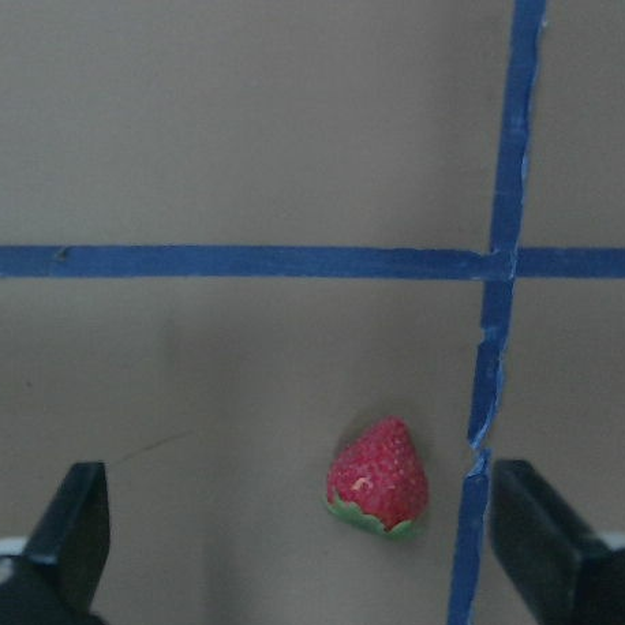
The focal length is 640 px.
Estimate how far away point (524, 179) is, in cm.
19.8
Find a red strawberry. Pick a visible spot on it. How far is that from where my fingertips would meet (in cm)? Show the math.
Where the fingertips would meet: at (297, 480), depth ≈ 15.9 cm
Red strawberry: at (378, 483), depth ≈ 19.1 cm
Ahead = object depth − fingertip depth = 19.1 − 15.9 = 3.2 cm
Right of the fingertips ≈ 2.7 cm
Down from the fingertips ≈ 0.9 cm
Total distance = √(ahead² + right² + down²) = √(3.2² + 2.7² + 0.9²) = 4.3 cm
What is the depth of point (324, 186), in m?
0.196
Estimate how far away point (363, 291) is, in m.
0.203
